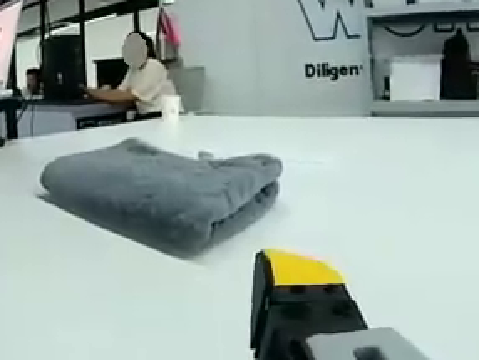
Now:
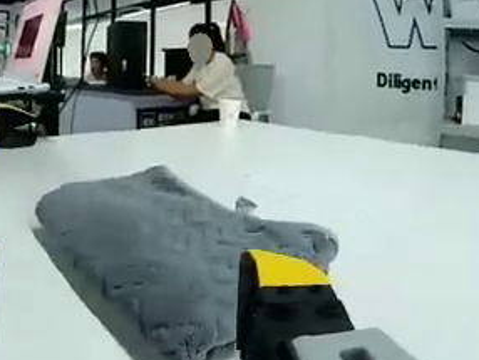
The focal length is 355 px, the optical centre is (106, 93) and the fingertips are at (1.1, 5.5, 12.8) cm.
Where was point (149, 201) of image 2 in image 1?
[132, 160]
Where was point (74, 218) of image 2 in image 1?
[77, 177]
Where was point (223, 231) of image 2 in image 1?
[197, 169]
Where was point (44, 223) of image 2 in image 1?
[49, 188]
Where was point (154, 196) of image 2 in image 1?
[134, 157]
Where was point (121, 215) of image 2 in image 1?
[116, 167]
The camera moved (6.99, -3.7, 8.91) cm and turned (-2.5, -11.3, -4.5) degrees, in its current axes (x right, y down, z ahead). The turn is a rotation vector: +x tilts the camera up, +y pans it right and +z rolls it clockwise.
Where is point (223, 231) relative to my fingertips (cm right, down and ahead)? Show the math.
In image 1: (197, 169)
Lens distortion: too large to triangulate
Depth ≈ 27.0 cm
Right of the camera ≈ 9.9 cm
Down from the camera ≈ 11.6 cm
Offset = (right, down, depth) − fingertips = (9.9, 11.6, 27.0) − (1.1, 5.5, 12.8) = (8.8, 6.1, 14.2) cm
Between the fingers? no
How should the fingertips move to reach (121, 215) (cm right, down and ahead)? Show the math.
In image 1: (116, 167)
Lens distortion: small
With the camera's turn undone = (116, 167) rotated by (2.5, 11.3, 4.5) degrees = (182, 156)
Shift in x = 182 − 121 = 61 px
Pixels from centre = 182 − 106 = 76 px
Depth = (focal length × move right − pixels from centre × move ahead) / shift = (355 × 6.99 − 76 × 8.91) / 61 = (2481.45 − 677.16) / 61 = 1804.29 / 61 = 29.6 cm
Right of the camera ≈ 1.3 cm
Down from the camera ≈ 10.6 cm
Offset = (right, down, depth) − fingertips = (1.3, 10.6, 29.6) − (1.1, 5.5, 12.8) = (0.2, 5.1, 16.8) cm
Between the fingers? no
